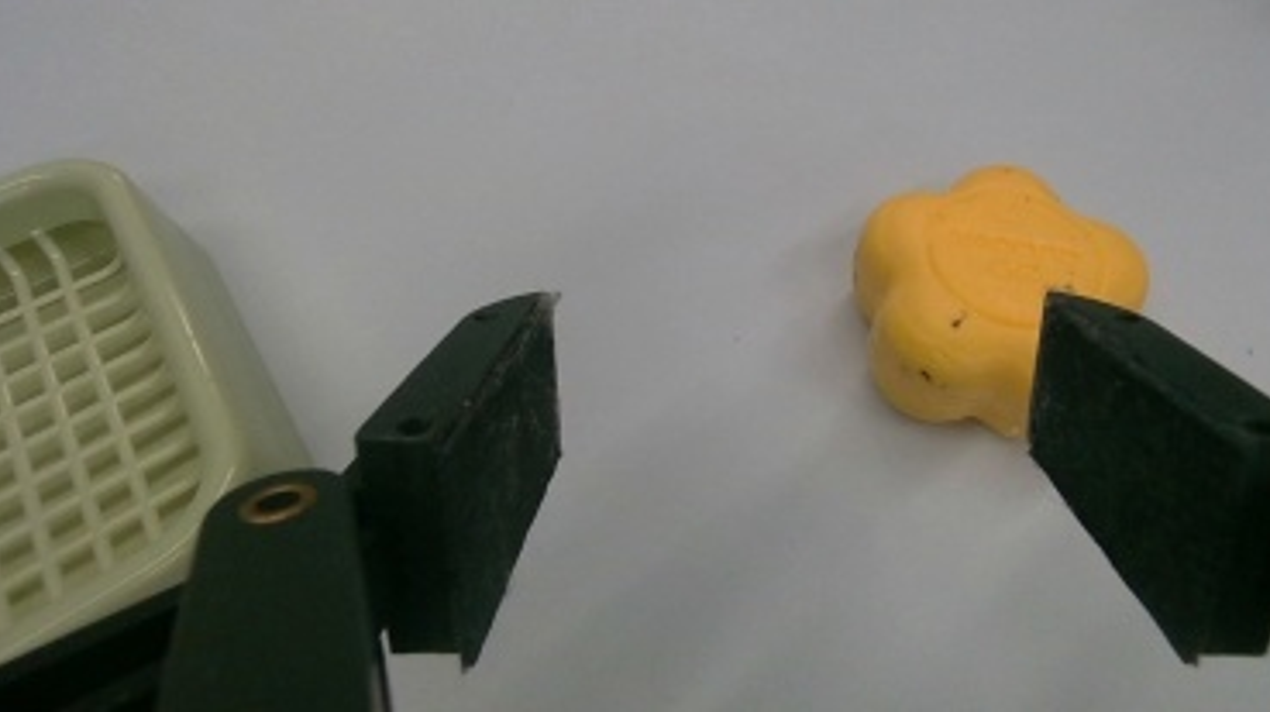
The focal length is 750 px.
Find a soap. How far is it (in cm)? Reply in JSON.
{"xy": [992, 287], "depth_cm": 15.8}
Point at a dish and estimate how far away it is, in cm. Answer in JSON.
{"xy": [80, 404], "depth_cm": 16.6}
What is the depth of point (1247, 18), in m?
0.268
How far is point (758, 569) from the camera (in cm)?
15.8
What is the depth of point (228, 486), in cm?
13.4
